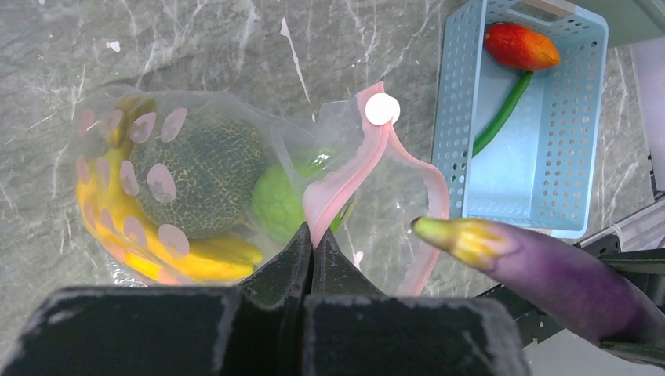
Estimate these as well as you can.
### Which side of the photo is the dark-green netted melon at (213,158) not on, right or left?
Right

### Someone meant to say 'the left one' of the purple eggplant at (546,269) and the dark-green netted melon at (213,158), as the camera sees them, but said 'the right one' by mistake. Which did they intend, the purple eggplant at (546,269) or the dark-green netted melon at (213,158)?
The dark-green netted melon

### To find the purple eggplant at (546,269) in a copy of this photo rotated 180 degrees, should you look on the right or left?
Left

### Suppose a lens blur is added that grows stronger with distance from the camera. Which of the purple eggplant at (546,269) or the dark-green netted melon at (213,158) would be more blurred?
The dark-green netted melon

